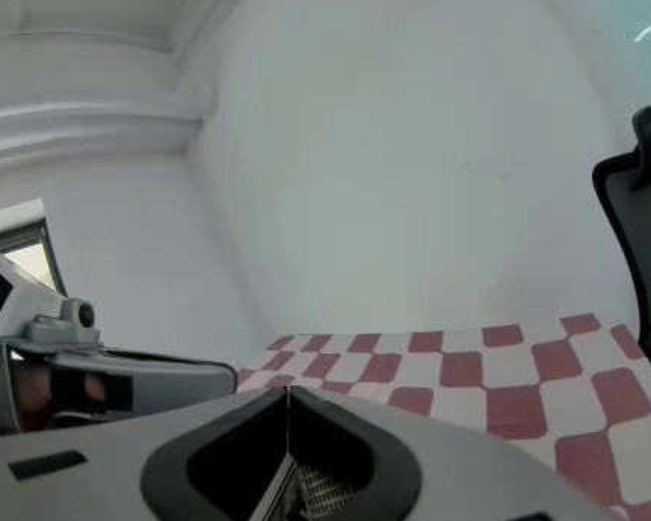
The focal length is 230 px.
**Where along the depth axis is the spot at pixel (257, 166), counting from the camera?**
1.196 metres

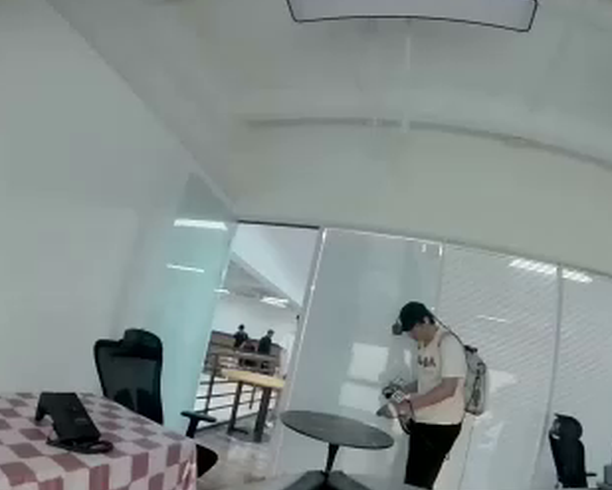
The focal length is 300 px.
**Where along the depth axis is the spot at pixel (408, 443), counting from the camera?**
1.899 metres

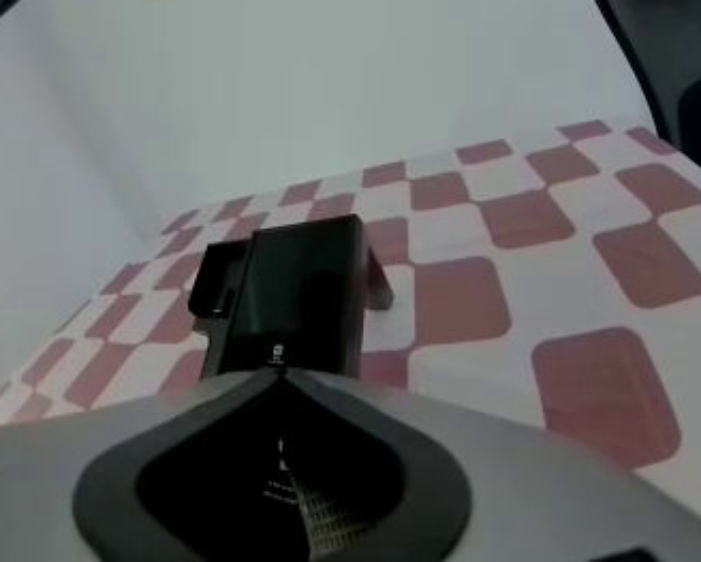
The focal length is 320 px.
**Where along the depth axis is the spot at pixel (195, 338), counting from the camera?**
0.293 metres

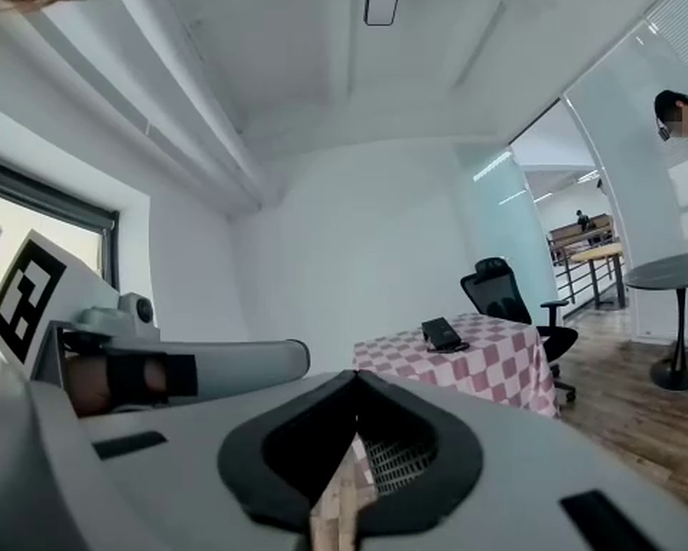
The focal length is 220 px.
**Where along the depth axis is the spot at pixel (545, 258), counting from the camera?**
1.872 metres

